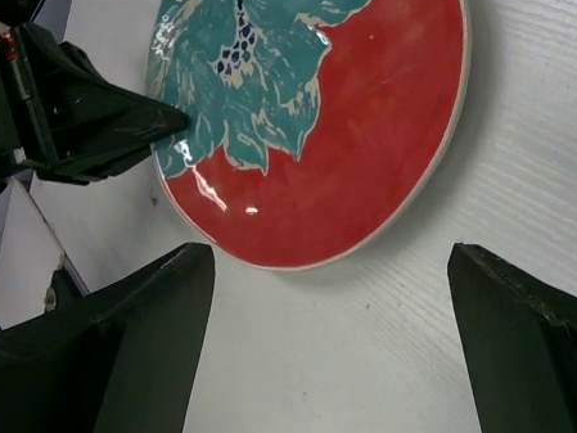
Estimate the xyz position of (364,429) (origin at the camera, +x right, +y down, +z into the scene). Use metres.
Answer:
(0.040, 0.112, 0.270)

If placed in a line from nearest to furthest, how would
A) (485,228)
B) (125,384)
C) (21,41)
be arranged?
1. (125,384)
2. (485,228)
3. (21,41)

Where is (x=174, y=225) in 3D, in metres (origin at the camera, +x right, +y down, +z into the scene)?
(-0.089, 0.007, 0.408)

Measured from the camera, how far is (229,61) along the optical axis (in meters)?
0.313

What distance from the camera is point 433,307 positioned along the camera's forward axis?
0.239 metres

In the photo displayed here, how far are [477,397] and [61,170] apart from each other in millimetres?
283

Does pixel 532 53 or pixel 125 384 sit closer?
pixel 125 384

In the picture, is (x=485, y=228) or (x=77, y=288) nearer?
(x=485, y=228)

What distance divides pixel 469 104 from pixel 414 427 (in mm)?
157

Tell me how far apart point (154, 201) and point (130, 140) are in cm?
11.2

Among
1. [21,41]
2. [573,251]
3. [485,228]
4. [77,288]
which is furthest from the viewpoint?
[77,288]

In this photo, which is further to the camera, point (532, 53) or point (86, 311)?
point (532, 53)

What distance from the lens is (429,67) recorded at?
220 mm

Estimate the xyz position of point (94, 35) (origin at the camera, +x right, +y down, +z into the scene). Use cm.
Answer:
(-20.1, -18.9, 53.0)

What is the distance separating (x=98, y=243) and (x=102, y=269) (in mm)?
26

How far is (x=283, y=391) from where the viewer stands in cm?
31.6

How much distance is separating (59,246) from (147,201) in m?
0.201

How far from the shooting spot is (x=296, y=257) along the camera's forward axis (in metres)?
0.270

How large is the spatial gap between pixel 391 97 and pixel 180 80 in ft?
0.529

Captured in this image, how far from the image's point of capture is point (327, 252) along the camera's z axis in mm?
256

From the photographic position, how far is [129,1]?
1.557 ft

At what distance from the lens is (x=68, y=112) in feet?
1.073

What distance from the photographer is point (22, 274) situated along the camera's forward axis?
0.667 meters
